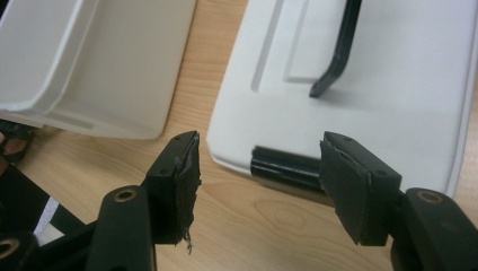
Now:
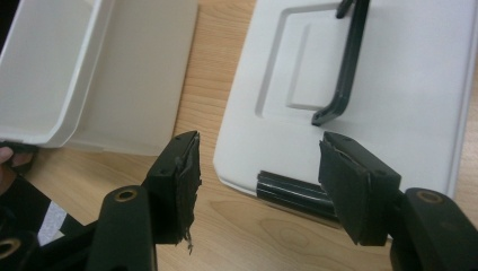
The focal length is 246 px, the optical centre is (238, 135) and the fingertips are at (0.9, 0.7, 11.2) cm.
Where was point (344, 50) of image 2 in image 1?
[344, 10]
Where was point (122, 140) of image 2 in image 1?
[114, 116]
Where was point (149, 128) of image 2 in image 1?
[143, 106]
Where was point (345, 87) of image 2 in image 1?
[344, 46]
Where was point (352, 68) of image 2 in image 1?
[351, 25]
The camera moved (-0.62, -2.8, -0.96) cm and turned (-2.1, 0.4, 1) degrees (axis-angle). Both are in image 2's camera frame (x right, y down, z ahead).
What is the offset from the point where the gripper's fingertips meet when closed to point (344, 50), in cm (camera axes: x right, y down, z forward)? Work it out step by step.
Match in image 1: (344, 10)
Lens distortion: small
With the camera's turn undone = (344, 10) rotated by (2.1, -0.4, -1) degrees = (342, -3)
Shift in y = -3 - 50 = -53 px
Pixels from centre = -3 - 135 = -138 px
Depth = (focal length · move down - pixels from centre · move ahead) / shift = (246 · (-2.8) - (-138) · (-0.96)) / (-53) = (-688.8 - 132.48) / (-53) = -821.28 / (-53) = 15.5 cm
Right of the camera = (x - centre x) · depth / focal length = (344 - 238) · 15.5 / 246 = 6.7 cm
Down from the camera = (y - centre y) · depth / focal length = (50 - 135) · 15.5 / 246 = -5.4 cm
Offset = (right, down, depth) - fingertips = (6.7, -5.4, 15.5) - (0.9, 0.7, 11.2) = (5.8, -6.1, 4.3) cm
Between the fingers? no
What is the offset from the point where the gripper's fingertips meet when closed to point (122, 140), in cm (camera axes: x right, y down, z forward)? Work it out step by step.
Match in image 1: (114, 116)
Lens distortion: small
With the camera's turn undone = (114, 116) rotated by (2.1, -0.4, -1) degrees = (111, 109)
Shift in y = 109 - 140 = -31 px
Pixels from centre = 109 - 135 = -26 px
Depth = (focal length · move down - pixels from centre · move ahead) / shift = (246 · (-2.8) - (-26) · (-0.96)) / (-31) = (-688.8 - 24.96) / (-31) = -713.76 / (-31) = 23.0 cm
Right of the camera = (x - centre x) · depth / focal length = (122 - 238) · 23.0 / 246 = -10.8 cm
Down from the camera = (y - centre y) · depth / focal length = (140 - 135) · 23.0 / 246 = 0.5 cm
Offset = (right, down, depth) - fingertips = (-10.8, 0.5, 23.0) - (0.9, 0.7, 11.2) = (-11.7, -0.2, 11.8) cm
Between the fingers? no
